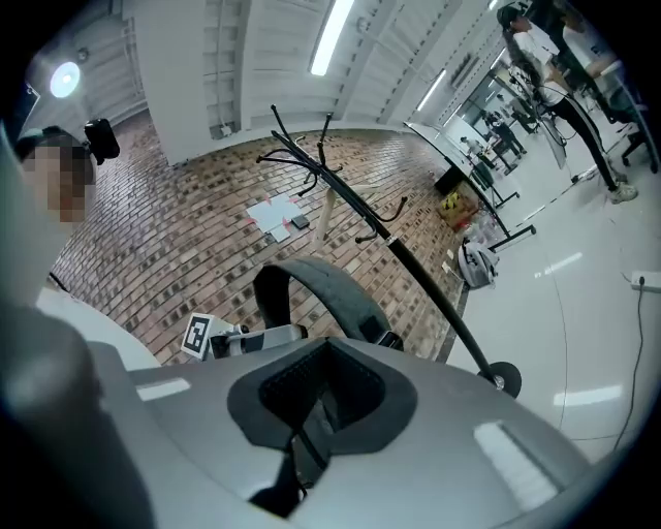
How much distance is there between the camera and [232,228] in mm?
805

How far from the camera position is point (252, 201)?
911mm

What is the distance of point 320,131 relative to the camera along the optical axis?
156.0cm

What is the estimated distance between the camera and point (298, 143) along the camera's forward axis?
4.348 ft

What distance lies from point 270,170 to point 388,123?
333.0 cm

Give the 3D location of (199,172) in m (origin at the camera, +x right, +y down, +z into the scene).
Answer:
(-0.989, -0.682, 0.871)

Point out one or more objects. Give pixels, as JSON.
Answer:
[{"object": "thin strap", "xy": [308, 433]}]

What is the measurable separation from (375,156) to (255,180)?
4.810 feet

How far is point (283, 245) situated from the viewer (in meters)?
0.865

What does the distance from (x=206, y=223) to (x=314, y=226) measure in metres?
0.667

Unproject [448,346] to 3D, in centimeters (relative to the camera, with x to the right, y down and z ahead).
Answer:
(88.0, 63.1, 91.8)

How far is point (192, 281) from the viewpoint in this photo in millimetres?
632

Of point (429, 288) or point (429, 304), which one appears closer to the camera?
point (429, 288)

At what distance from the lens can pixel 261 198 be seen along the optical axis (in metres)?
0.939

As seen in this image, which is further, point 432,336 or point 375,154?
point 375,154

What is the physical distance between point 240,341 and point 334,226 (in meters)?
0.926

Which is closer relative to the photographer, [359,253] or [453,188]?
[359,253]

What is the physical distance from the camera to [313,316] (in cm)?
76.7
